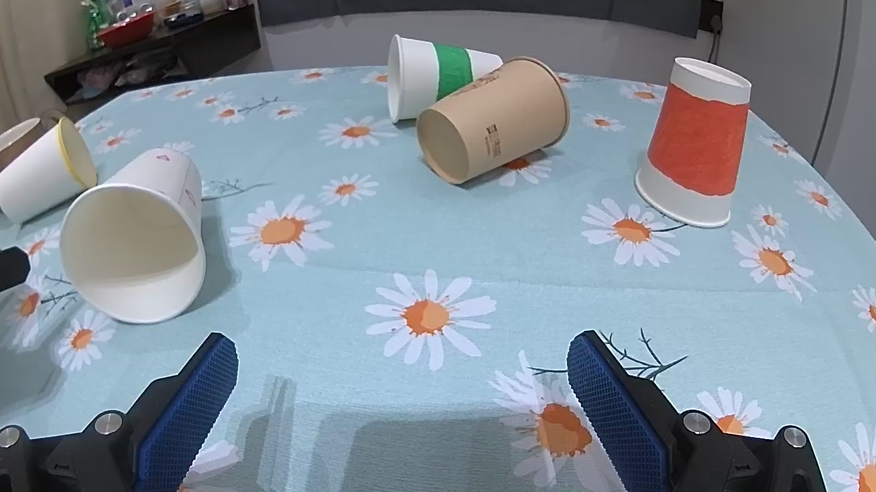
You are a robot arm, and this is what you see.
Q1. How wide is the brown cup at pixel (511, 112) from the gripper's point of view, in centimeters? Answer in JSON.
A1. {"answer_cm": 5.4}

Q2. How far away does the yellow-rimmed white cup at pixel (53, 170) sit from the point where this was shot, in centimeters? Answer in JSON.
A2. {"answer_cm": 25.3}

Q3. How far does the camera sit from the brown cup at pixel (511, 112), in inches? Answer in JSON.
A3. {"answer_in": 9.4}

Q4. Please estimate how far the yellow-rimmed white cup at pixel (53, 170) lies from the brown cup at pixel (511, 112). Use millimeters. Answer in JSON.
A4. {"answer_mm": 357}

